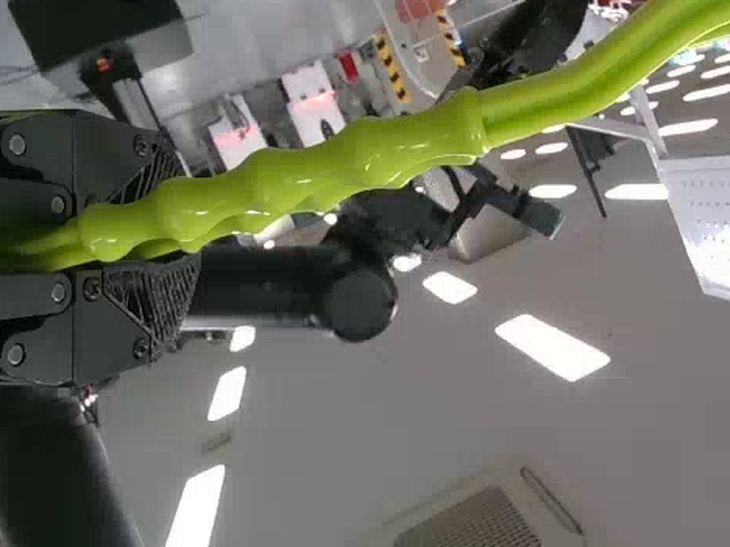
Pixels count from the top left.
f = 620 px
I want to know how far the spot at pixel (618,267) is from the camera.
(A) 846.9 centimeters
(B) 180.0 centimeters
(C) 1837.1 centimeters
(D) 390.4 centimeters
D
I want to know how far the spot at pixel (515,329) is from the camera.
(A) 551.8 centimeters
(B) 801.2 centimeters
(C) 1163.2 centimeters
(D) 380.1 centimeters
D
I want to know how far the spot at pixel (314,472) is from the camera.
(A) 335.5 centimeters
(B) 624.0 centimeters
A
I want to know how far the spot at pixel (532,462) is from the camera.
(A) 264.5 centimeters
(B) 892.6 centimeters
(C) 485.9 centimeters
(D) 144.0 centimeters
A
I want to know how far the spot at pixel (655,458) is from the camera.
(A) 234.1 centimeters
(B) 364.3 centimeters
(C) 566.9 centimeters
A
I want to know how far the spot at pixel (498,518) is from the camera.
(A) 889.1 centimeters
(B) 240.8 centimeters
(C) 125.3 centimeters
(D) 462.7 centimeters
B
